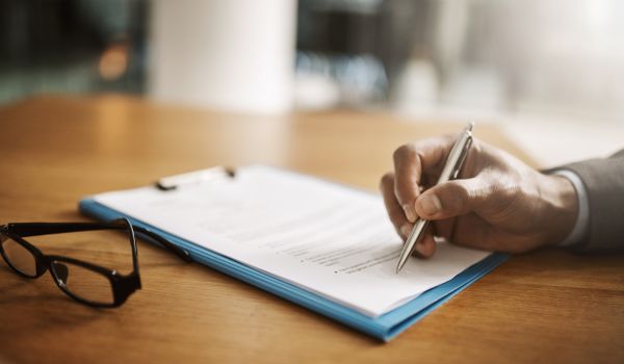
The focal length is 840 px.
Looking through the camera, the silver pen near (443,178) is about 0.57 m away.
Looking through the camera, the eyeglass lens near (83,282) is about 0.51 m away.
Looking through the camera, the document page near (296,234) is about 0.59 m away.
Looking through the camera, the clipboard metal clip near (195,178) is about 0.71 m away.
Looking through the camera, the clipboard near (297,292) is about 0.50 m away.
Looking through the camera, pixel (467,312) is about 0.50 m away.
